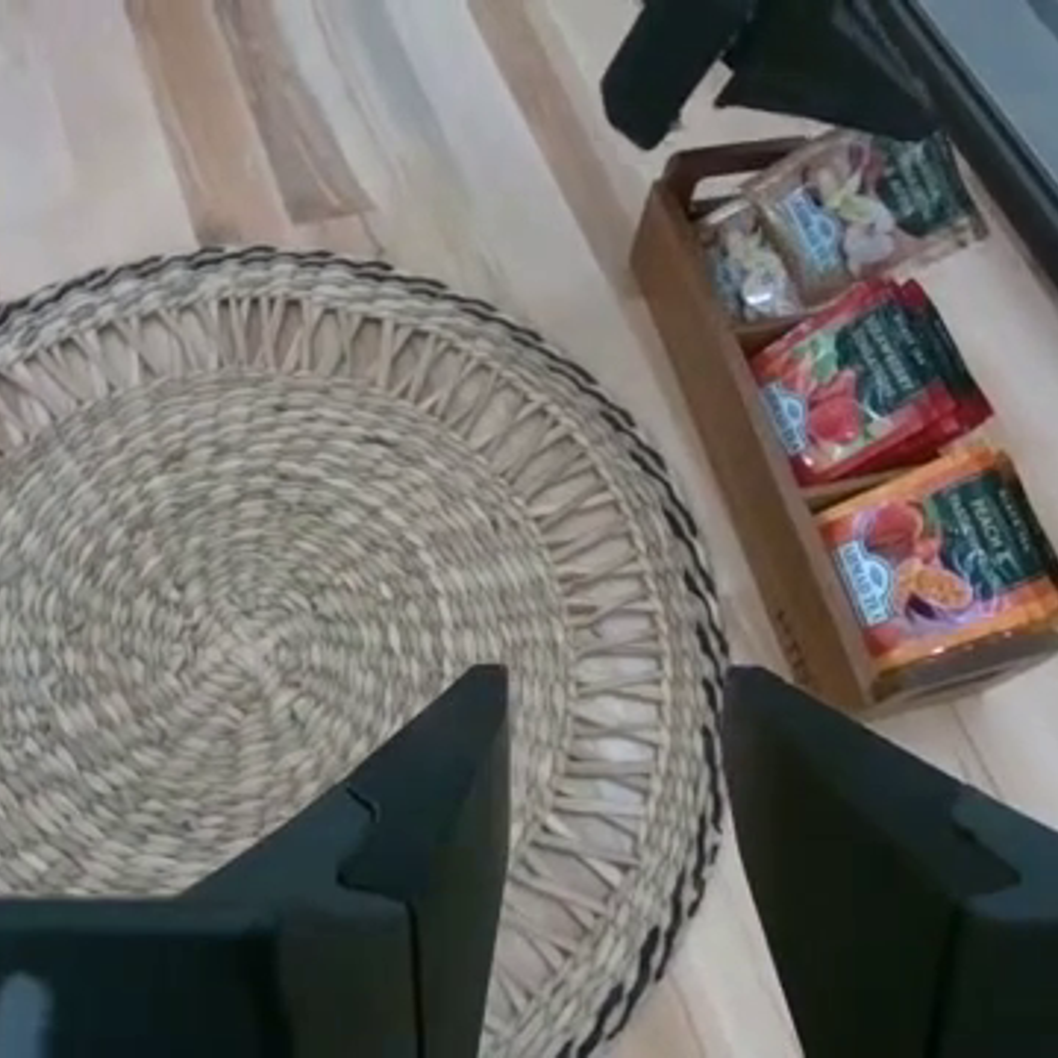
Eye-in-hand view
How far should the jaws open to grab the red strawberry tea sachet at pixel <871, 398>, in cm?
7.3
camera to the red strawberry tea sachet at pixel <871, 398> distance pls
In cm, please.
36.3
